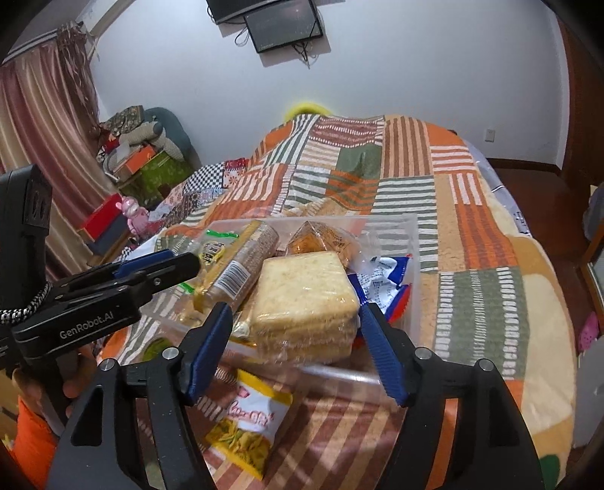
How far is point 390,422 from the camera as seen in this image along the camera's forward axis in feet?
0.443

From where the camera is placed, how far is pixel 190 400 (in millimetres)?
60

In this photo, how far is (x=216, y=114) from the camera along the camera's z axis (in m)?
1.359

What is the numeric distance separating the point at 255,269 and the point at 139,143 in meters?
1.734

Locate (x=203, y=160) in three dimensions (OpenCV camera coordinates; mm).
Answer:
(-728, -714, 1654)

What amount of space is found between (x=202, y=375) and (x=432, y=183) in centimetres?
48.3

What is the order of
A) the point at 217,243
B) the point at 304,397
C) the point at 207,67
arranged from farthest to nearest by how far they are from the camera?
the point at 207,67 → the point at 217,243 → the point at 304,397

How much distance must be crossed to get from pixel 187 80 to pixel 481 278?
1.825 meters

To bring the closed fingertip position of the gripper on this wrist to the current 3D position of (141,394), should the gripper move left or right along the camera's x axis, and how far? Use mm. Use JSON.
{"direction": "left", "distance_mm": 57}

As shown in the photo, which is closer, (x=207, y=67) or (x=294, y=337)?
(x=294, y=337)

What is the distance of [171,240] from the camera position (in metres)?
0.407

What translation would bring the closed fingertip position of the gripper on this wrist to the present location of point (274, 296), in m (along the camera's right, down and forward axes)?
(-0.013, -0.011, -0.001)

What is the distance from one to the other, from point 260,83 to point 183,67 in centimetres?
60.0

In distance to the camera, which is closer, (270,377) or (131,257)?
(270,377)

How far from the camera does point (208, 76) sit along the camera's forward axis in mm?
1152

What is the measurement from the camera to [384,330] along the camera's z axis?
0.290 ft

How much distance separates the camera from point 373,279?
0.568 feet

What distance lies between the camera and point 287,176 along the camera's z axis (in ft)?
1.610

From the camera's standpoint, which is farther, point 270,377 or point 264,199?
point 264,199

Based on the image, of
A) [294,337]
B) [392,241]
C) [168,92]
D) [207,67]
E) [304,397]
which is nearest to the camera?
[294,337]

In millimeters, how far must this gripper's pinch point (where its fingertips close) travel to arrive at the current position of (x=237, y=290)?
86

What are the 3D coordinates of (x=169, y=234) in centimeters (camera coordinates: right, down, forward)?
(-25.1, -3.2, 41.9)

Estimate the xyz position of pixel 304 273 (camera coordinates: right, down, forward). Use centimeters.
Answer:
(0.6, 1.4, 14.5)

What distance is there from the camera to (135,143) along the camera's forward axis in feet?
4.227

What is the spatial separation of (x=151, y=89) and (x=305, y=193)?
1.750m

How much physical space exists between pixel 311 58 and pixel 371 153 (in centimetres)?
102.6

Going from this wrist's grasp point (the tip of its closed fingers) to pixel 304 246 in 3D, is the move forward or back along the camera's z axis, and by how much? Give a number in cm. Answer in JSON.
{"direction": "forward", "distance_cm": 7.1}
